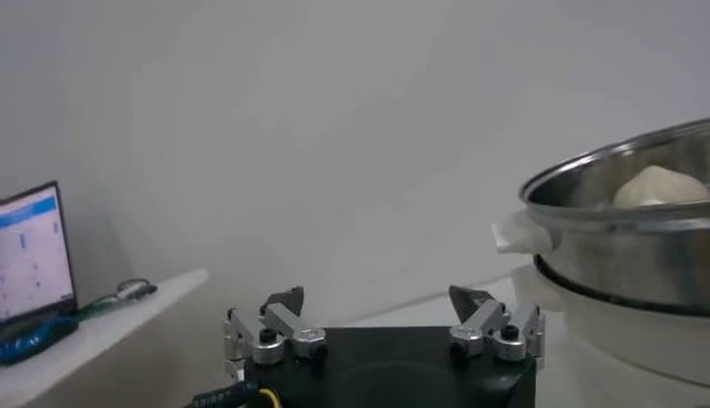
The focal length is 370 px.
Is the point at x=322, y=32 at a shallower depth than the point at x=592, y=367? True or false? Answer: false
